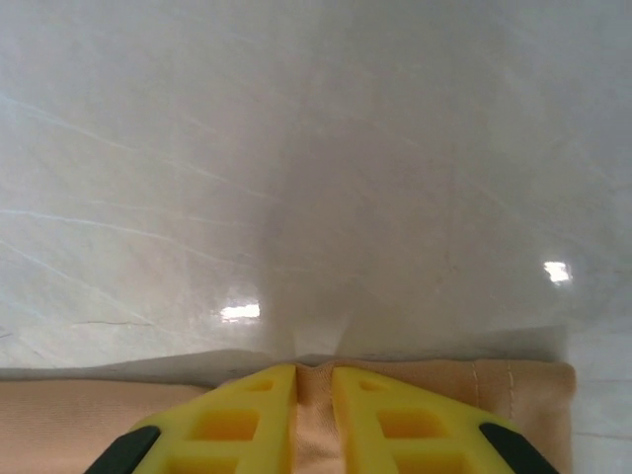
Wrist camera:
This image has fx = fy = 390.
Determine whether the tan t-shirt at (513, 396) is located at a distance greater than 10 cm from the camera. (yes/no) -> No
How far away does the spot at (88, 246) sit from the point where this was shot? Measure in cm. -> 8.8
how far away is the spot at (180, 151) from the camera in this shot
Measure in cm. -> 7.3
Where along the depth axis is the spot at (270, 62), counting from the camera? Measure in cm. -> 6.2
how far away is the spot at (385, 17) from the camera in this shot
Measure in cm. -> 5.6
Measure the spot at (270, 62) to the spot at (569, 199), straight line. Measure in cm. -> 5.4
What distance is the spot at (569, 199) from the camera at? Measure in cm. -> 6.3
